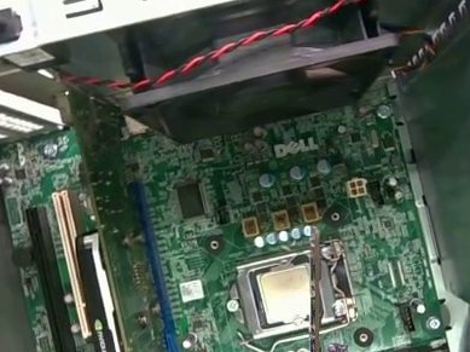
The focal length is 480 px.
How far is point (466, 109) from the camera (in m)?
0.21
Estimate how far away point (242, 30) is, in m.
0.15
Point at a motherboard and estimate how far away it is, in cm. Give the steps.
Location: (163, 254)
Edges: (24, 287), (416, 209)
Size in pixels = √((416 - 24)² + (287 - 209)²) = 400 px
Physical size ≈ 24.3 cm
Distance = focal length · physical size / size in pixels = 480 · 24.3 / 400 = 29.2 cm
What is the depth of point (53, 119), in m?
0.27
